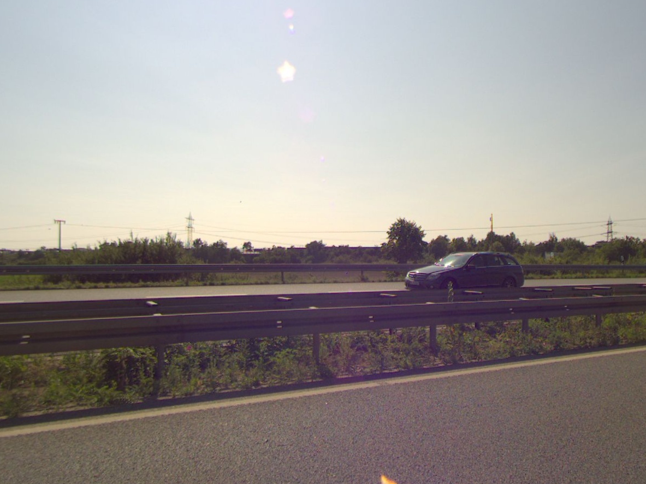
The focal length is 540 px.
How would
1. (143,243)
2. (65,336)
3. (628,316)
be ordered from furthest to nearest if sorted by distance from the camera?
(143,243) → (628,316) → (65,336)

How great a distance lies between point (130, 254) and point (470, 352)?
1828cm

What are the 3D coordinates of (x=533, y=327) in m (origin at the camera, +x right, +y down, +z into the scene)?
(3.81, 1.48, 9.57)

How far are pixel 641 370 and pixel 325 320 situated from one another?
3986mm

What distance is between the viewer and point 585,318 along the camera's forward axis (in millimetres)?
10822

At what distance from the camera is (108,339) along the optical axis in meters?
5.57

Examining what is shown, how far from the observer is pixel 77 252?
22314 millimetres

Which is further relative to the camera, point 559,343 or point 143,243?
point 143,243

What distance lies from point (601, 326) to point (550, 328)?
135 centimetres

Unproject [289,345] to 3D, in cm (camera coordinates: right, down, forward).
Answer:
(-44, 130, 701)

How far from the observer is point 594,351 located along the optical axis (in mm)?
7770

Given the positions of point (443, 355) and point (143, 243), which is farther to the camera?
point (143, 243)

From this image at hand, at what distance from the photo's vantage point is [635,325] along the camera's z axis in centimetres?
1028

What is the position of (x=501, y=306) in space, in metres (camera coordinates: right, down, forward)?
(2.84, 0.99, 8.45)

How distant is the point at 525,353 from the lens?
24.6ft

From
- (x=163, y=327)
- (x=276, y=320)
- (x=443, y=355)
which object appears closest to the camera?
(x=163, y=327)

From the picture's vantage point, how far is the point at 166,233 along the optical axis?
78.2ft

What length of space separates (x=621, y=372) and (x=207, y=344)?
17.2ft

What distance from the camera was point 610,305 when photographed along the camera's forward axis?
9.63m

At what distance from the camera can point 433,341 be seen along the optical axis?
8.25 metres

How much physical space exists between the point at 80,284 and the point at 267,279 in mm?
6903

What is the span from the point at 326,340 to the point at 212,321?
84.5 inches

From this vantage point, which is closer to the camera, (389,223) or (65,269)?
(65,269)
